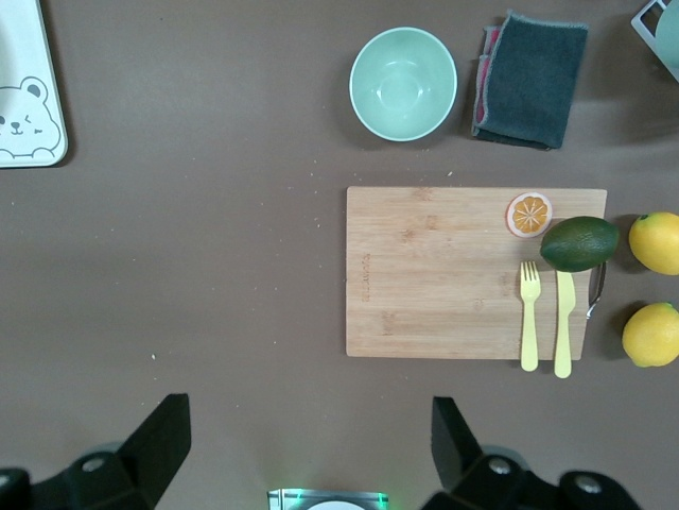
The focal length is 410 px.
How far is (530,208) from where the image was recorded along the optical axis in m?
0.52

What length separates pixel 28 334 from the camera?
2.015 ft

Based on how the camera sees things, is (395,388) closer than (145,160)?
No

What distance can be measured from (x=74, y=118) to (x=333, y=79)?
0.35m

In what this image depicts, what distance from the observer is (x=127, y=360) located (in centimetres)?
61.8

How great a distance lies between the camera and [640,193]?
524 millimetres

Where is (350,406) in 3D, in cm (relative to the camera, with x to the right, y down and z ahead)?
(1.3, 22.6, 61.8)

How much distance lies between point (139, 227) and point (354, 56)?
36.8 centimetres

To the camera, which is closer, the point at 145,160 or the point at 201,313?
the point at 145,160

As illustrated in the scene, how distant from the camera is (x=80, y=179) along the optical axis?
55.7cm

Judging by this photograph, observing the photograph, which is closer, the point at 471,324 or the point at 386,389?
the point at 471,324

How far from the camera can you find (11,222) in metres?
0.57

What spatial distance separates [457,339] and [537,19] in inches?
16.26

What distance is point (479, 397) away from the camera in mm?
603

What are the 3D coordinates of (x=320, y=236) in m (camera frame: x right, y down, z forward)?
(-0.029, -0.028, 0.559)

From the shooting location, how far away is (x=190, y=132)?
0.54m

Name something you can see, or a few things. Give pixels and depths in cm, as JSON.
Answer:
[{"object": "cutting board", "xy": [446, 271], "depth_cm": 54.7}]

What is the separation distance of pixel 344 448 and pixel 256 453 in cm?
14.1
